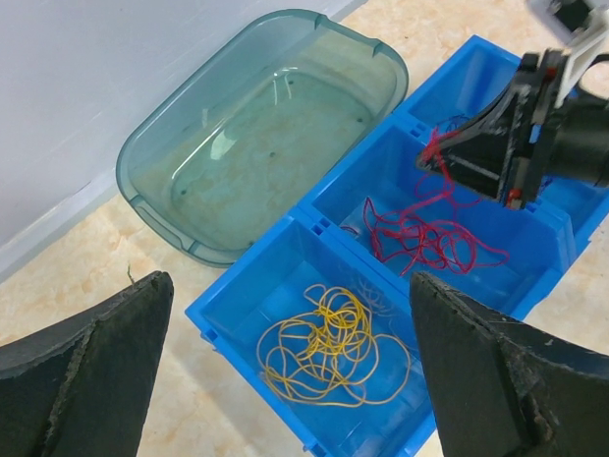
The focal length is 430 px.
(1) Give me the range from the camera to the spot at (193, 47).
Solution: 22 inches.
(2) Say the depth of the spot at (57, 310).
Solution: 21 inches.
(3) Nearer to camera: the spot at (363, 179), or the spot at (322, 95)?
Solution: The spot at (363, 179).
(4) How much is the distance from the spot at (363, 179) to the spot at (266, 227)?
Solution: 6 inches.
(5) I'd like the distance from the camera to the spot at (221, 52).
Solution: 23 inches.
(6) Distance of the spot at (266, 227) from the lens?
Solution: 22 inches.
